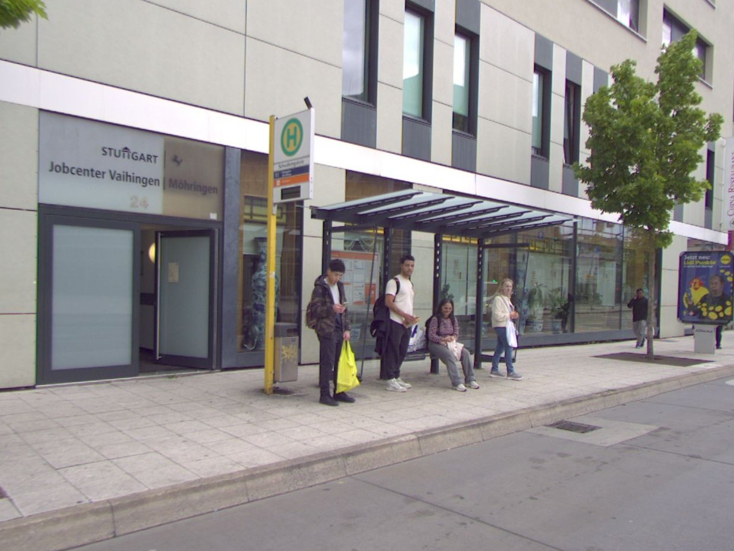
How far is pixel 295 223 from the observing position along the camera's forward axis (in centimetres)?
1007

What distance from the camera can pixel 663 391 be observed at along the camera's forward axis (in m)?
9.68

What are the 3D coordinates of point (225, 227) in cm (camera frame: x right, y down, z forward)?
(-217, -71, 882)

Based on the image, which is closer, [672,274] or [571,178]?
[571,178]

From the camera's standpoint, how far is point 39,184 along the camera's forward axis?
7092 mm

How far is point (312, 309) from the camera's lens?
693 centimetres

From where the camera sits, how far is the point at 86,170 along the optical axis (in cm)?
740

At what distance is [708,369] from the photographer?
1154cm

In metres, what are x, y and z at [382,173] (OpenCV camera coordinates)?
(0.26, -1.86, 11.21)

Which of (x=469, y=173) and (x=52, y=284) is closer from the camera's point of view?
(x=52, y=284)

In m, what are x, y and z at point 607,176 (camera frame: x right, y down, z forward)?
(5.51, -2.19, 14.02)

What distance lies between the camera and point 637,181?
12.7 m

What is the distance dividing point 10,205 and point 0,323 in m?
1.37

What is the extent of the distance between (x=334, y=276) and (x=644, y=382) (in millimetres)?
5646

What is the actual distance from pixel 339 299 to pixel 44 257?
12.2 ft

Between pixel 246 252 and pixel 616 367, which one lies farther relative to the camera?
pixel 616 367

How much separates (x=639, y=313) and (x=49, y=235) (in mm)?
15069

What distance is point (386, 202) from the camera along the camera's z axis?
7.24 meters

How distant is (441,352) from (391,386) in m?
1.04

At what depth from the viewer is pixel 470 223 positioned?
9.25 meters

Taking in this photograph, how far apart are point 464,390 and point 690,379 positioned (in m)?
5.15

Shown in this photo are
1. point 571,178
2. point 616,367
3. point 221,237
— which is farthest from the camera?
point 571,178

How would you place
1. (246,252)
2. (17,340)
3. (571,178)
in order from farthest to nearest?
(571,178), (246,252), (17,340)
